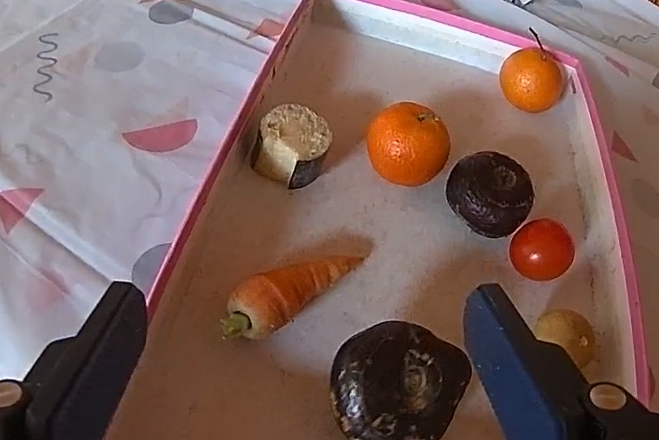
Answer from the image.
> If I put my fingers on the left side of the smaller orange near (408, 138), from the camera's view, are they between the smaller orange near (408, 138) and the carrot? Format: JSON
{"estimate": "yes"}
> Does nudging the carrot on its right side, as the camera sees it, move it farther or closer, relative to the smaller orange near (408, 138)? Format: JSON
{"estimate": "farther"}
